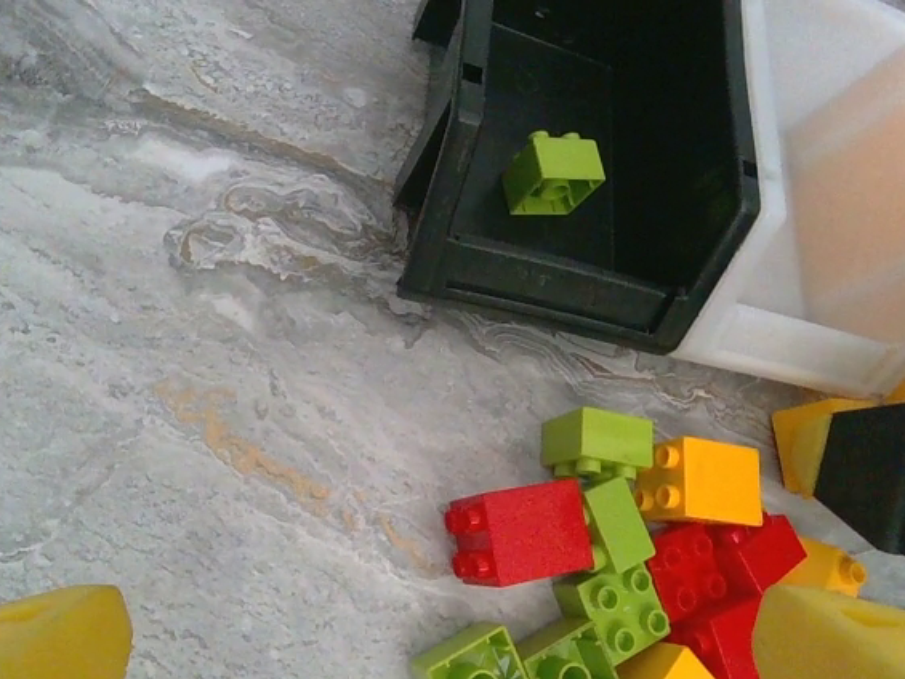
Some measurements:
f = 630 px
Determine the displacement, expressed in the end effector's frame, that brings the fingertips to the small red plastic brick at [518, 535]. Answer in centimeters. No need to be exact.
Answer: right 3 / down 7 / forward 10
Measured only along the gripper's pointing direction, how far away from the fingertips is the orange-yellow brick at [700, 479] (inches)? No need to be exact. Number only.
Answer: 5
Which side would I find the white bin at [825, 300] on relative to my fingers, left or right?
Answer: right
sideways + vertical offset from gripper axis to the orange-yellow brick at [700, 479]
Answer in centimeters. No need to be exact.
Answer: right 10 / down 7
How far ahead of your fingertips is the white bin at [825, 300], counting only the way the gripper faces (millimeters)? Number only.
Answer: 242
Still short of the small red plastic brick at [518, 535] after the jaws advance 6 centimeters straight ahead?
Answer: yes
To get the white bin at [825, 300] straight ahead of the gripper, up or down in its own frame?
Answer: down
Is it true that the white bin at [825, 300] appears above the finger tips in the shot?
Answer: yes
